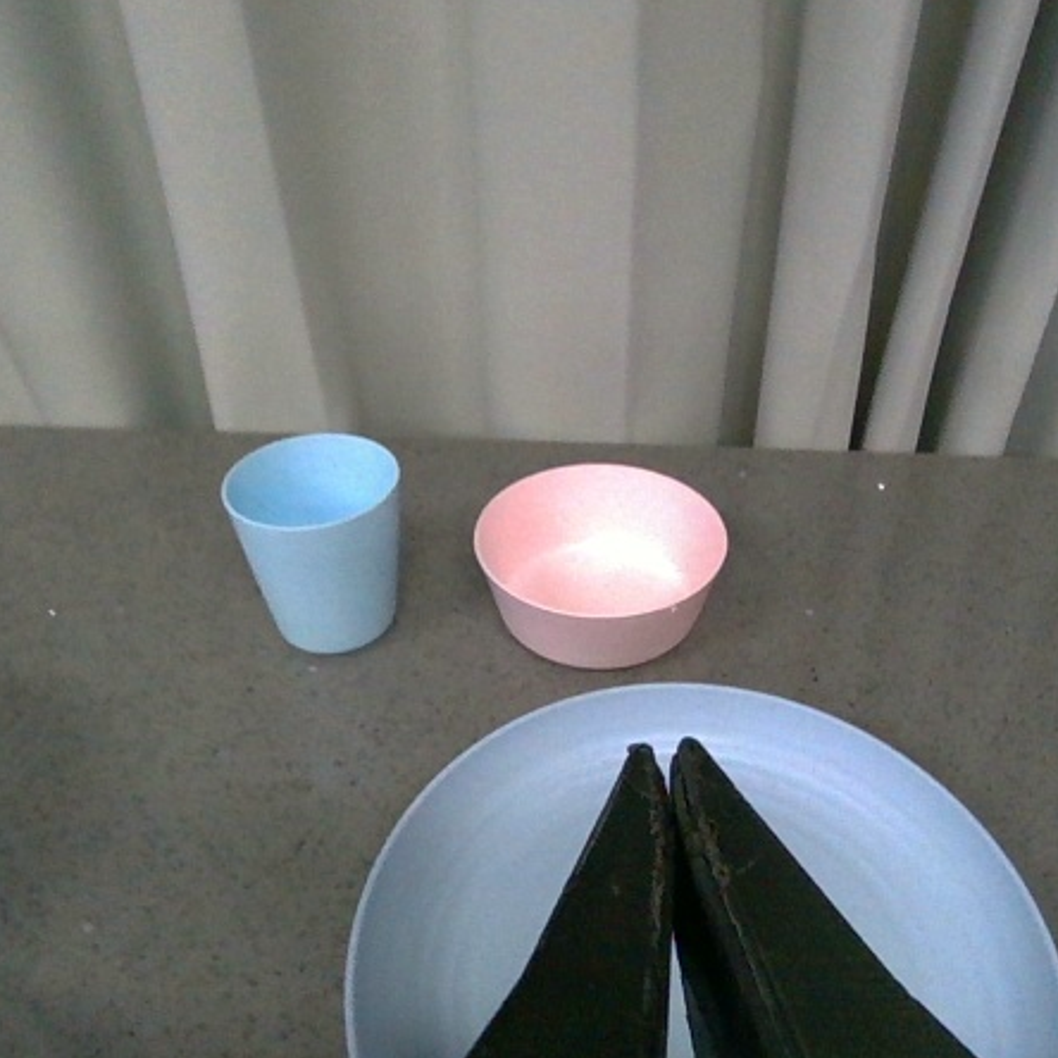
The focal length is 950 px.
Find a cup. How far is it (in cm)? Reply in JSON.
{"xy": [313, 501], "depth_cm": 46.0}
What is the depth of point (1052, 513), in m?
0.56
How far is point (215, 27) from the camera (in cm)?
46.5
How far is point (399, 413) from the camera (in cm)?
63.6
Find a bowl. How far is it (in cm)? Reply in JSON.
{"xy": [599, 556], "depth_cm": 50.4}
